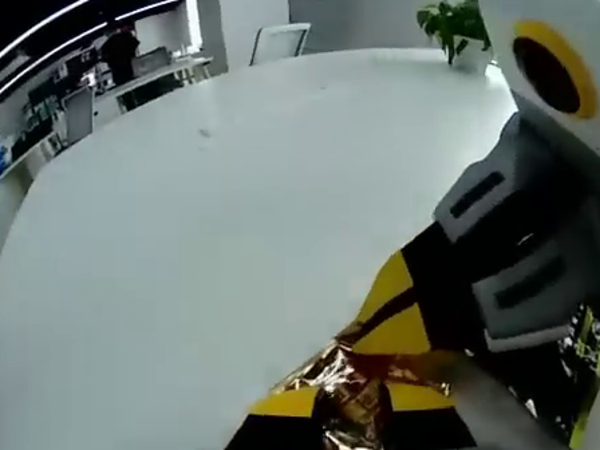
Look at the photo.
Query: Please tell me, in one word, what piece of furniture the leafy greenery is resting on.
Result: table
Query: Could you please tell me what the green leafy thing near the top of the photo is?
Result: a potted plant
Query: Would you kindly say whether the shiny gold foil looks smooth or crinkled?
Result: crinkled
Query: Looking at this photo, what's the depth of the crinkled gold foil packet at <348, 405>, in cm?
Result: Roughly 10.7 cm from the viewpoint.
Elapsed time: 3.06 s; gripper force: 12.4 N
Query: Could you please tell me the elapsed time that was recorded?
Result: 3.06 s
